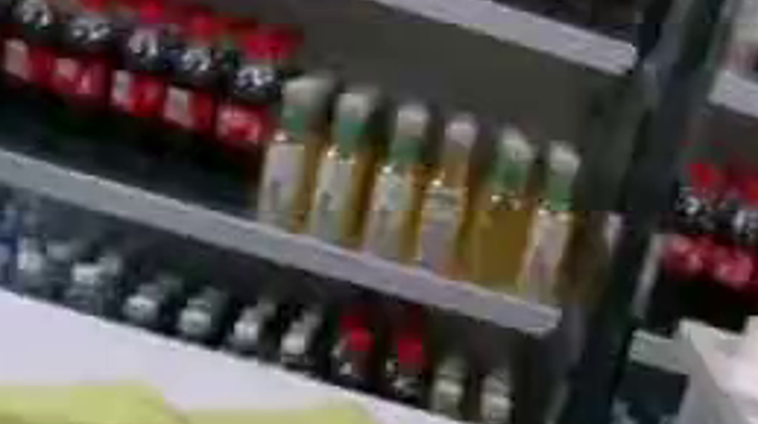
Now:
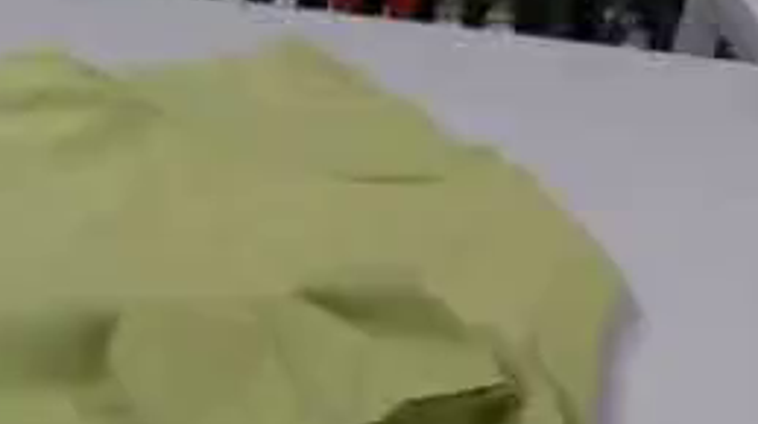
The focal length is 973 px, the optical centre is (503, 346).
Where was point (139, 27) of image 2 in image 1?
[188, 386]
